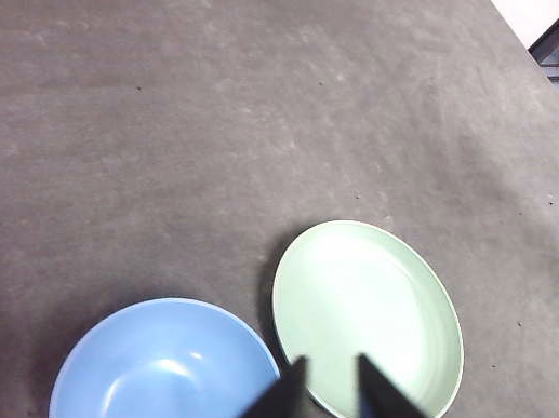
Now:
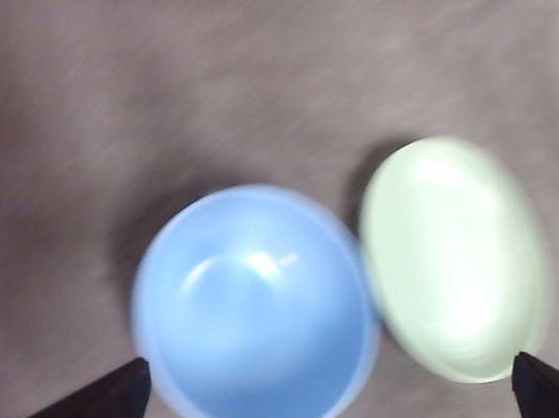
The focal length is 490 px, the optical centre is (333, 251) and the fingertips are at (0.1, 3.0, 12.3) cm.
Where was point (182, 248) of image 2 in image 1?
[93, 370]
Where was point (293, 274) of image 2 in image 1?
[209, 371]
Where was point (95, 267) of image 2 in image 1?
[25, 400]
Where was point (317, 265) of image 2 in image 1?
[229, 356]
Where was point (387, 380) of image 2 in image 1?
out of view
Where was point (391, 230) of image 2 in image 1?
[305, 309]
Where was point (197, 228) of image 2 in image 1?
[105, 347]
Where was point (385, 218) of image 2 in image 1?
[296, 300]
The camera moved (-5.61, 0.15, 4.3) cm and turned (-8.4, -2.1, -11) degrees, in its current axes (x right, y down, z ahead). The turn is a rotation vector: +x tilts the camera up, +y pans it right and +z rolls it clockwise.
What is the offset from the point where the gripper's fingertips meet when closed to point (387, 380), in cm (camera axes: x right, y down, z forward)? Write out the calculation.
In image 1: out of view, so can't triangulate
Depth ≈ 35.8 cm
Right of the camera = (x - centre x) × depth / focal length = (387 - 333) × 35.8 / 490 = 3.9 cm
Down from the camera = (y - centre y) × depth / focal length = (380 - 251) × 35.8 / 490 = 9.4 cm
From the fingertips = (right, down, depth) - fingertips = (3.9, 9.4, 35.8) - (0.1, 3.0, 12.3) = (3.8, 6.4, 23.5) cm
Between the fingers? no
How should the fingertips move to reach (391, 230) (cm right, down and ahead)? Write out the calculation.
In image 1: (305, 309)
Lens distortion: small
Corrected for the turn = (305, 309) rotated by (8.4, 2.1, 11) degrees = (319, 233)
Shift in x = 319 - 391 = -72 px
Pixels from centre = 319 - 333 = -14 px
Depth = (focal length × move right - pixels from centre × move ahead) / shift = (490 × (-5.61) - (-14) × 4.3) / (-72) = (-2748.9 - (-60.2)) / (-72) = -2688.7 / (-72) = 37.3 cm
Right of the camera = (x - centre x) × depth / focal length = (391 - 333) × 37.3 / 490 = 4.4 cm
Down from the camera = (y - centre y) × depth / focal length = (230 - 251) × 37.3 / 490 = -1.6 cm
From the fingertips = (right, down, depth) - fingertips = (4.4, -1.6, 37.3) - (0.1, 3.0, 12.3) = (4.3, -4.6, 25.0) cm
Between the fingers? no
